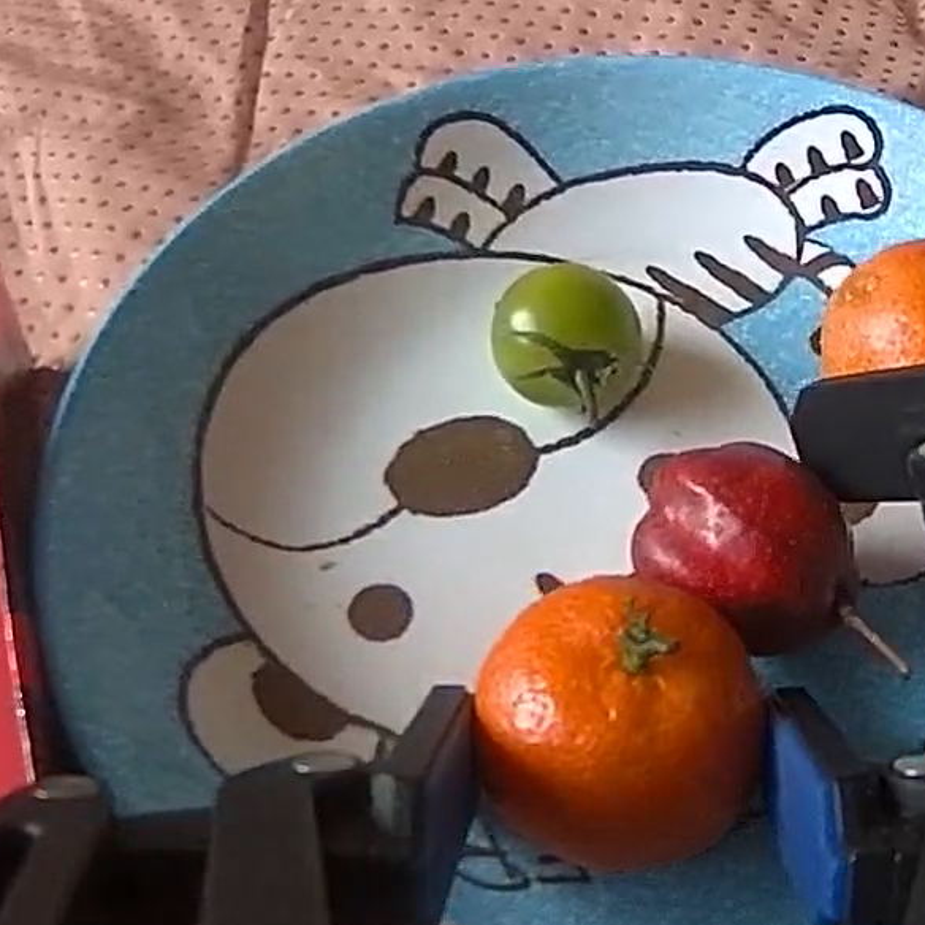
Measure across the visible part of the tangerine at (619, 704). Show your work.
Real size ≈ 3.7 cm
Edge pixels: (610, 576), (631, 868)
Size in pixels = √((631 - 610)² + (868 - 576)²) = 293 px
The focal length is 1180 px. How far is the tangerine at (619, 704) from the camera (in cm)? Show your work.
Distance from the camera = focal length × real size / size in pixels = 1180 × 3.7 / 293 = 14.9 cm
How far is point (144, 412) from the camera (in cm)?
19.2
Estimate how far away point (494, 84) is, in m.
0.238
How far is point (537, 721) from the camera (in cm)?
13.8
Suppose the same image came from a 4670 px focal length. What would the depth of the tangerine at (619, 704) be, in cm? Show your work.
Distance from the camera = focal length × real size / size in pixels = 4670 × 3.7 / 293 = 59.0 cm
